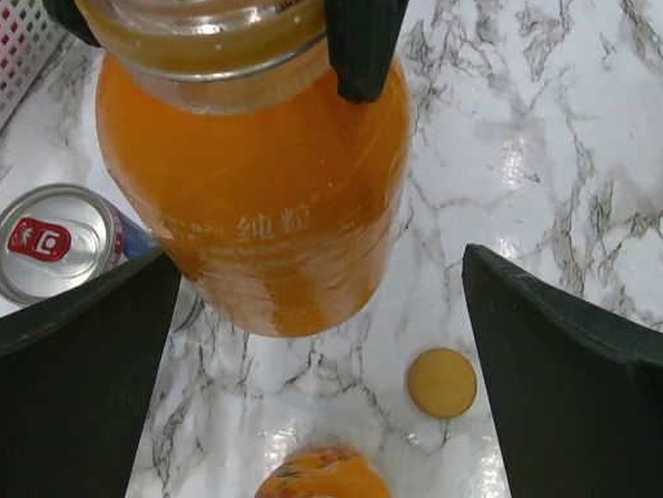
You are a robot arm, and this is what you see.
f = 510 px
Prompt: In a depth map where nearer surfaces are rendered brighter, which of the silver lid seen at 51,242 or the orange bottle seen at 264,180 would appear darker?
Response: the silver lid

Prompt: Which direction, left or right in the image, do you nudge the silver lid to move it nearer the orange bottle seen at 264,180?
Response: right

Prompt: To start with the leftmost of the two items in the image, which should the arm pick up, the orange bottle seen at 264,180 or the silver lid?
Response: the silver lid

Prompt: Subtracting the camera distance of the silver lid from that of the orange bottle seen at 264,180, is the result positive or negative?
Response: negative

